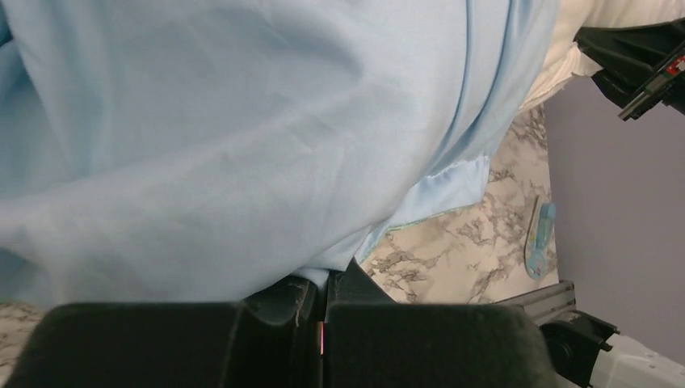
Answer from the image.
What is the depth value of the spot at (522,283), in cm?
The spot at (522,283) sits about 60.3cm away.

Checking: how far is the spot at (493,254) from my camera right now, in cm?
Around 55.3cm.

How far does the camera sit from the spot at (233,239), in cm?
9.0cm from the camera.

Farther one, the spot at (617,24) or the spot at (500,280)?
That would be the spot at (500,280).

